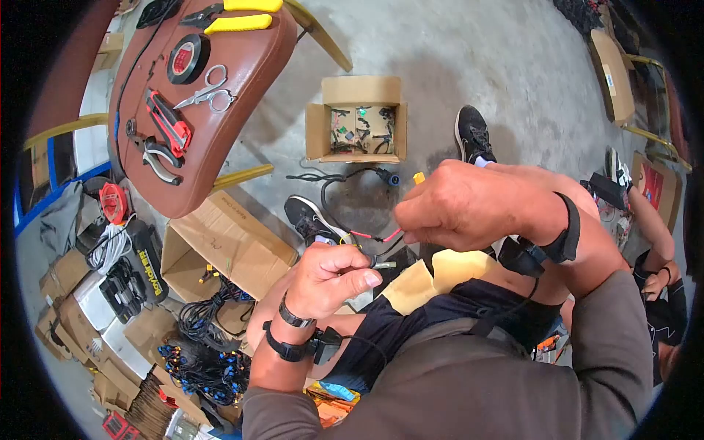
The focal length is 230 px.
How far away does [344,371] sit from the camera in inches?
14.72

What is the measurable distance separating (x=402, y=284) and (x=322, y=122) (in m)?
0.452

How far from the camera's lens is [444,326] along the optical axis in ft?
1.204

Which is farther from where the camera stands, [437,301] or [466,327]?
[437,301]

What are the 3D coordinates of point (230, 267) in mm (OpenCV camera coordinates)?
(-347, 120, 534)

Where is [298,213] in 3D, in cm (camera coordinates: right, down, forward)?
(-19.0, -3.2, 70.5)

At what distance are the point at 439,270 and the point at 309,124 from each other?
452mm

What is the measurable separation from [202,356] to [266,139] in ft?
4.080

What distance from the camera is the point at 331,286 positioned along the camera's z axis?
0.230 meters

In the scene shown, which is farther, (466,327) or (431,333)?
(431,333)

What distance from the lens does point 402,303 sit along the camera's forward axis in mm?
510

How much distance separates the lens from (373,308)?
1.659ft

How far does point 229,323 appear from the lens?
66.4 centimetres

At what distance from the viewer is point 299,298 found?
0.763 ft

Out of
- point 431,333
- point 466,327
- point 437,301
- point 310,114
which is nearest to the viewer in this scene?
point 466,327

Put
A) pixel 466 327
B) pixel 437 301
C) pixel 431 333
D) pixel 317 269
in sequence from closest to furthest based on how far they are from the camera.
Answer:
pixel 317 269
pixel 466 327
pixel 431 333
pixel 437 301

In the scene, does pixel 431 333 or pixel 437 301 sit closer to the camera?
pixel 431 333

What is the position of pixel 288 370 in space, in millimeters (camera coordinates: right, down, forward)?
(-103, 219, 274)

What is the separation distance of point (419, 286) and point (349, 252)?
0.320m

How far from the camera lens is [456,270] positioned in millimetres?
453

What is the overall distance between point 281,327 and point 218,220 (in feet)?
1.533

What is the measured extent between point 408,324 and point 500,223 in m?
0.348

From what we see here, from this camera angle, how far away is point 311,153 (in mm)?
516
